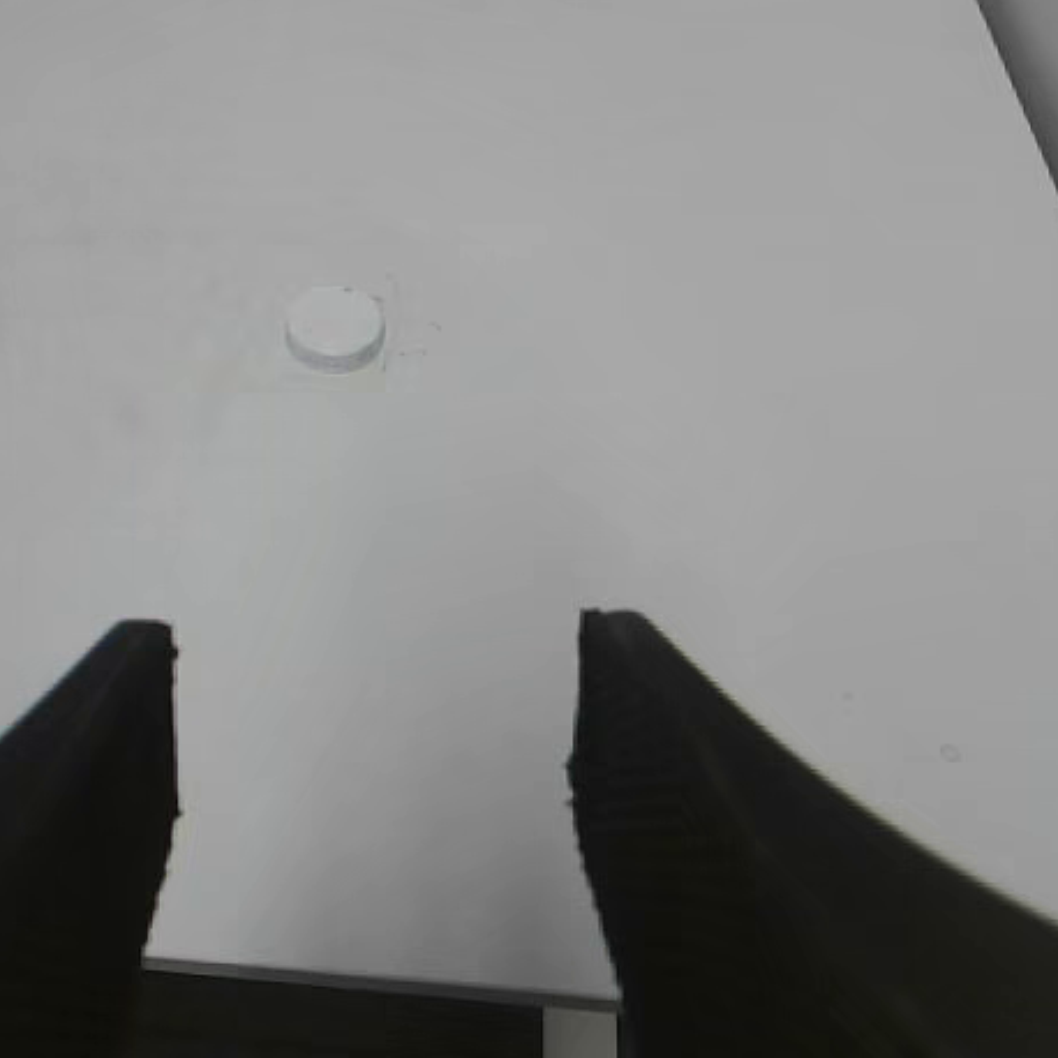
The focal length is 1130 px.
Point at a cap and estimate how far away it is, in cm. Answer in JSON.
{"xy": [333, 331], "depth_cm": 44.7}
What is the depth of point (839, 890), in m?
0.072
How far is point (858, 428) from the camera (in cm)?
43.8
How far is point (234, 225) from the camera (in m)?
0.485
